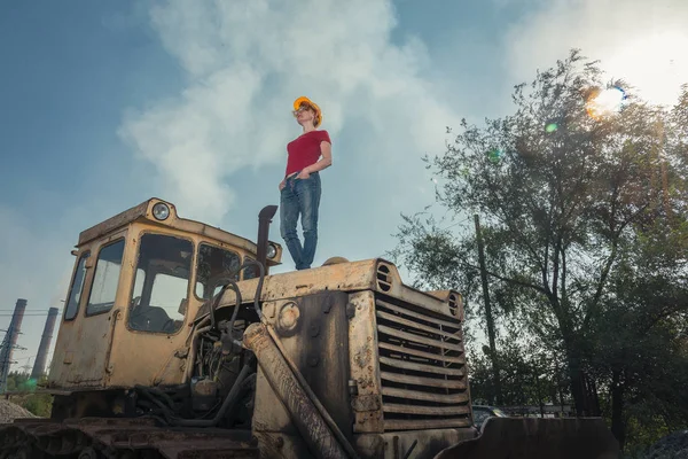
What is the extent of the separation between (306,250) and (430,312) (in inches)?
62.0

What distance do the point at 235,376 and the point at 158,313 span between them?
1249 millimetres

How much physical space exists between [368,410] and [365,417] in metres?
0.04

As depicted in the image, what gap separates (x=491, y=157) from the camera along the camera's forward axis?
1731cm

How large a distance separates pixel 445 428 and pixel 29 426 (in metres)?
3.52

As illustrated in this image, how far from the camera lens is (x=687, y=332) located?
13.4 m

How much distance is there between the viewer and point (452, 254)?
17328 millimetres

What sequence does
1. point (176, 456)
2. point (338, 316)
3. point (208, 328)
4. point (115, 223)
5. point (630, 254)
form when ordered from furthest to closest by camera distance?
point (630, 254) > point (115, 223) > point (208, 328) > point (338, 316) > point (176, 456)

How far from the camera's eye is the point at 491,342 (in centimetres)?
1559

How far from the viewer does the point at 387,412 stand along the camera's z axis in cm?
273

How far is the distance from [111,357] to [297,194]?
2.26 metres

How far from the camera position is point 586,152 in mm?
15586

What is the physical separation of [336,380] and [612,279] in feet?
45.1

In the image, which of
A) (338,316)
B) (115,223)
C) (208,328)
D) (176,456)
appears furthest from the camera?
(115,223)

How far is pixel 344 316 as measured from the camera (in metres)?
2.95

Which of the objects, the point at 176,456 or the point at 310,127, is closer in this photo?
the point at 176,456

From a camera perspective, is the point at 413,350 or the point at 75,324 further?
the point at 75,324

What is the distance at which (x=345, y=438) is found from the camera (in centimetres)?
263

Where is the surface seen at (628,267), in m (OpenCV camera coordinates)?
(8.25, 1.11, 13.68)

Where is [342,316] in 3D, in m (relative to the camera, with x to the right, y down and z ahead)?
(-0.01, 0.54, 2.95)

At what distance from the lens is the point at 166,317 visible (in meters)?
4.52

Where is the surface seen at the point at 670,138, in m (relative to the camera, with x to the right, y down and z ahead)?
(10.55, -2.95, 15.29)

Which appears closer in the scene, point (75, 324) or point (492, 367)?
point (75, 324)
